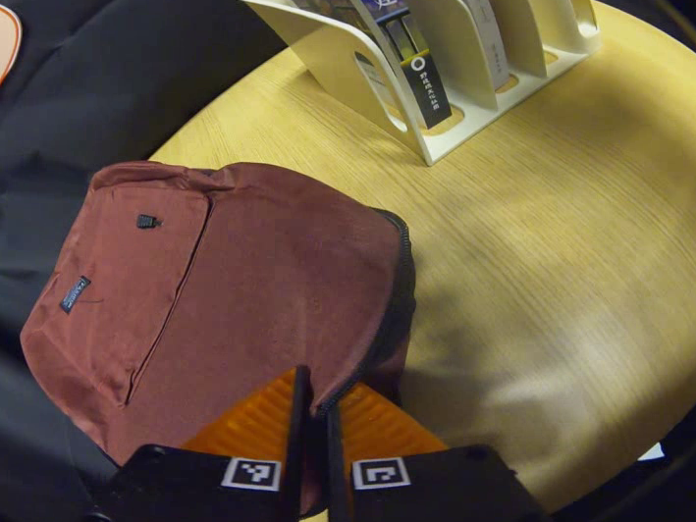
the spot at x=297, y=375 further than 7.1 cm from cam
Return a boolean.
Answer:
true
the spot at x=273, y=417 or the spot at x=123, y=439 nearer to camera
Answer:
the spot at x=273, y=417
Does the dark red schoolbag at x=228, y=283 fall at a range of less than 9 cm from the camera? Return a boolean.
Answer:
false
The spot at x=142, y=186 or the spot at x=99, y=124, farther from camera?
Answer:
the spot at x=99, y=124
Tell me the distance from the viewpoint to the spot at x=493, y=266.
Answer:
roughly 19.0 cm
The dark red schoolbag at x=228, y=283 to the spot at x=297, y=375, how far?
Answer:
roughly 9.7 cm
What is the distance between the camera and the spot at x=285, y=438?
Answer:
roughly 8.6 cm
